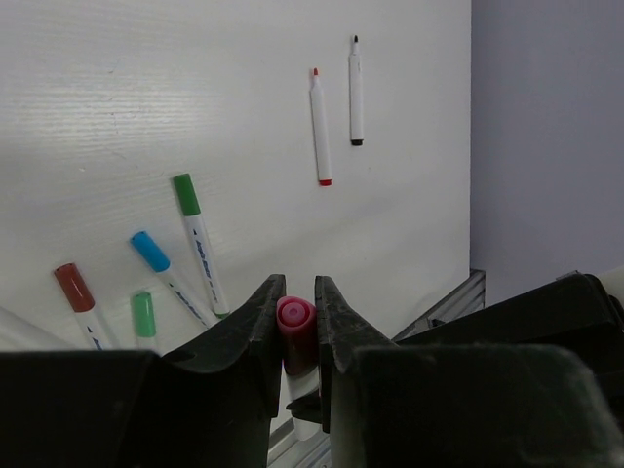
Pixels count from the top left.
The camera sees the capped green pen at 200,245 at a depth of 29.9 centimetres.
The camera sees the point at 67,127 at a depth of 22.6 centimetres.
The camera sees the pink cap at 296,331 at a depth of 11.0 centimetres.
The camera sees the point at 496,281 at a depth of 72.7 centimetres.
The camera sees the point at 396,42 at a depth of 45.1 centimetres.
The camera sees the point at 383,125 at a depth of 45.3 centimetres.
